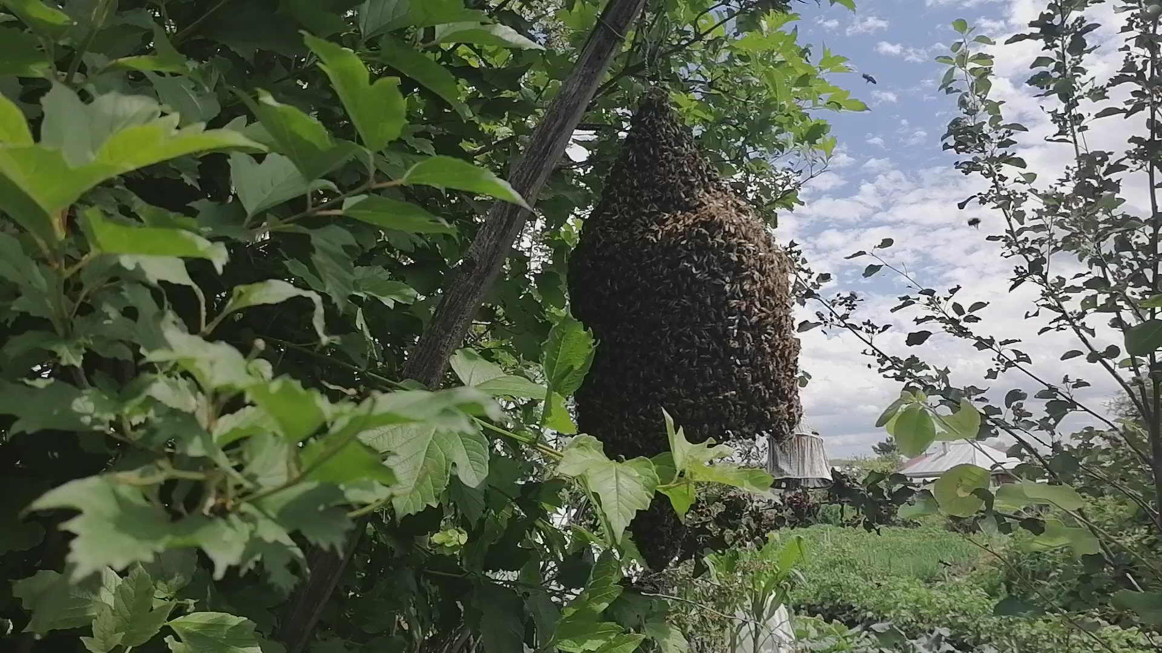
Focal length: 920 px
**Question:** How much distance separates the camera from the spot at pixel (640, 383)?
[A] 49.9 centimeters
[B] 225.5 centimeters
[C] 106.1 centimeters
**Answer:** C

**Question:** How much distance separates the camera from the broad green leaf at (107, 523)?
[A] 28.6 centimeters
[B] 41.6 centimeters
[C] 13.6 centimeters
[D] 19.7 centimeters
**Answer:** B

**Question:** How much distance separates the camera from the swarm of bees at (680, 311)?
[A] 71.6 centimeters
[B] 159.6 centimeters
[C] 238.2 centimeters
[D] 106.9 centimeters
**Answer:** D

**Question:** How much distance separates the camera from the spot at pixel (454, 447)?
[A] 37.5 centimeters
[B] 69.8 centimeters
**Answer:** B

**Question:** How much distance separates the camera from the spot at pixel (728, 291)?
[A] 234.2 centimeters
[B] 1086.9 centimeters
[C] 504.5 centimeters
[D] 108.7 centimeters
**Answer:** D

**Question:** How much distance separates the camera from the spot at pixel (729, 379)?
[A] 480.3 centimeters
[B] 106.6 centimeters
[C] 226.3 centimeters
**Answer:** B

